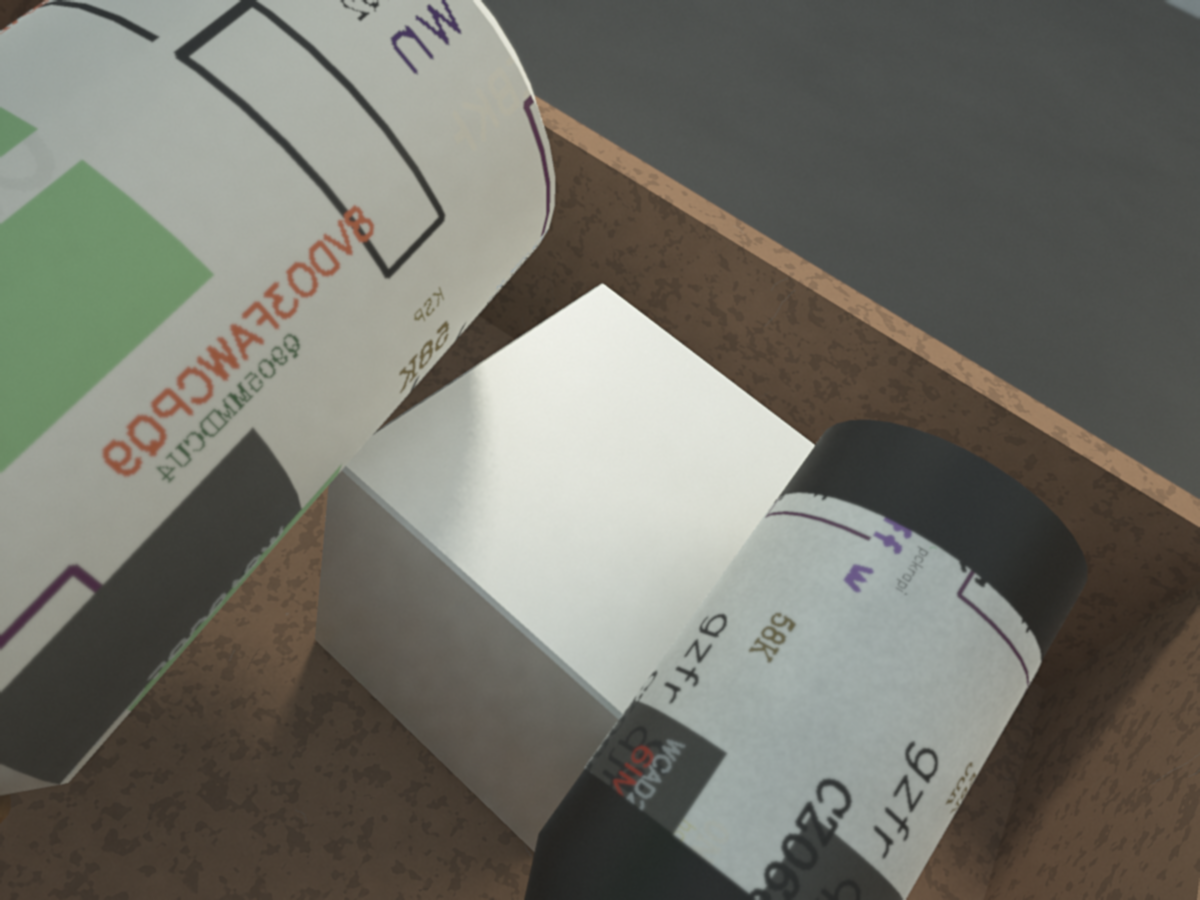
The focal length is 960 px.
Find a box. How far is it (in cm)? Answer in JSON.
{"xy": [542, 544], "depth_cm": 16.9}
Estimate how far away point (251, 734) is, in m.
0.204
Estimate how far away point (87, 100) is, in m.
0.116
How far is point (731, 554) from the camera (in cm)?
17.9
